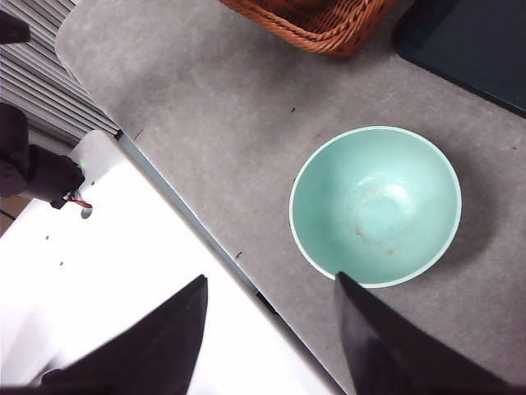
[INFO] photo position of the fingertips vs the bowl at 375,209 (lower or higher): lower
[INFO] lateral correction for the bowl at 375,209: right
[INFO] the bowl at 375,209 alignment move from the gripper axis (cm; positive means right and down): 9, 5
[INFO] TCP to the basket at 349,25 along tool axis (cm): 24
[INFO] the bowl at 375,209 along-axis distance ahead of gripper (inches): 7
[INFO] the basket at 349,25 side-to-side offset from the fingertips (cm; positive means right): 7
